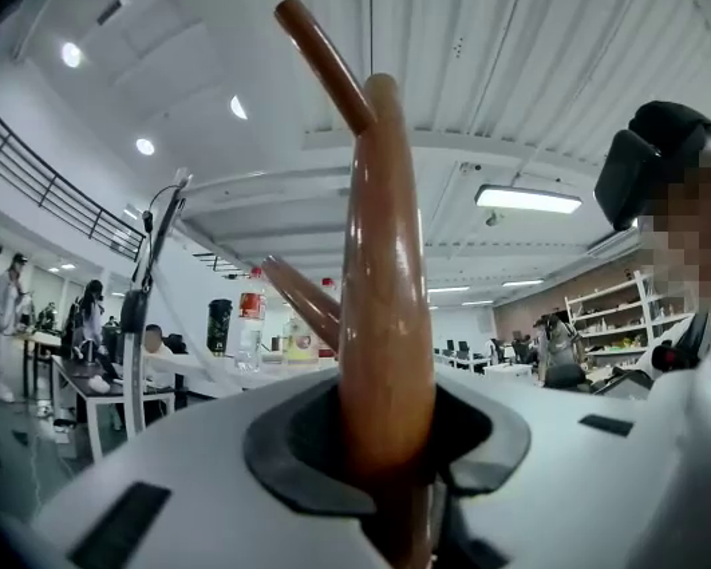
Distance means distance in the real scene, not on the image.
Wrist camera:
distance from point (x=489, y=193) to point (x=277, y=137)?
Approx. 1.72 m.
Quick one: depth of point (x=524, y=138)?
Approx. 1.05 m.
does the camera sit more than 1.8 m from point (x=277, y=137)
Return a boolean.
False
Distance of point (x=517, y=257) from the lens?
Approx. 3.20 m.
